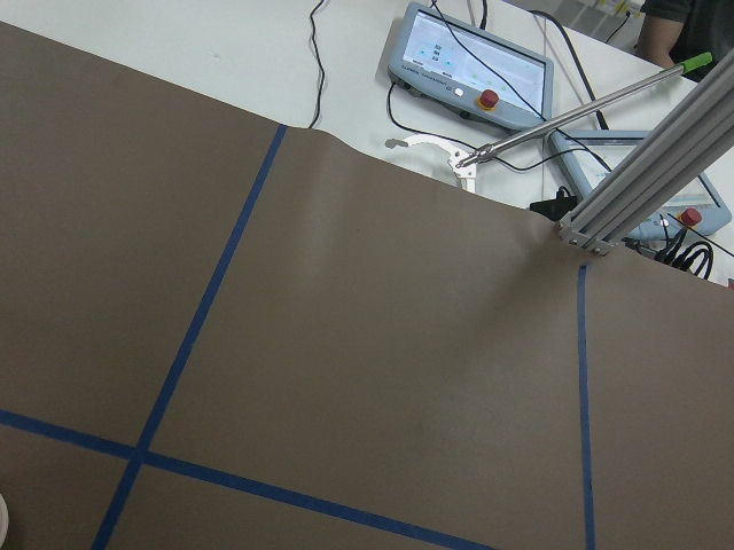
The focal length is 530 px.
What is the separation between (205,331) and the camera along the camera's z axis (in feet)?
1.582

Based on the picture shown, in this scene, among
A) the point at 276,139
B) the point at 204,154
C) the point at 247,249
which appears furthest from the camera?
the point at 276,139

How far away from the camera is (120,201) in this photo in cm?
52.5

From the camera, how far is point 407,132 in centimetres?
85.2

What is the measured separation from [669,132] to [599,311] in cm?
21.3

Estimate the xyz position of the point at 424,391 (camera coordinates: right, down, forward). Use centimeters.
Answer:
(5.5, 10.9, 51.3)

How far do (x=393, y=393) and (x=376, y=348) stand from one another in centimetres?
4.7

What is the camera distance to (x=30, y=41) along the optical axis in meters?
0.593

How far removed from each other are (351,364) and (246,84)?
50.6 cm

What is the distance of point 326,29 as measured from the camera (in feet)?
3.029

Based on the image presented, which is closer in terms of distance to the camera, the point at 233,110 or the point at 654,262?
the point at 233,110

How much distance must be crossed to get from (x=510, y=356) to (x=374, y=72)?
566mm

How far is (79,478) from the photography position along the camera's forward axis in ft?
1.304

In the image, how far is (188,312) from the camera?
0.487 metres

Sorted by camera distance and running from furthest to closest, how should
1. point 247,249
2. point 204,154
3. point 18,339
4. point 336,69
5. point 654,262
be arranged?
point 336,69 → point 654,262 → point 204,154 → point 247,249 → point 18,339

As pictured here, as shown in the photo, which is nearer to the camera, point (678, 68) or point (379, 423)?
point (379, 423)

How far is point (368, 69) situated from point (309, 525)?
0.728 meters

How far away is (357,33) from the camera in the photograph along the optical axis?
943 mm

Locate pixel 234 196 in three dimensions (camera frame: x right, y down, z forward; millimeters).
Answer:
(-141, -87, 565)

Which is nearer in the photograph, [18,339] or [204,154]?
[18,339]

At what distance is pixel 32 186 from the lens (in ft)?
1.661

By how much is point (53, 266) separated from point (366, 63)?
0.626m

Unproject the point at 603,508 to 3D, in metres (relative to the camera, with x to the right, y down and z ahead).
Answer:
(0.224, 0.218, 0.504)
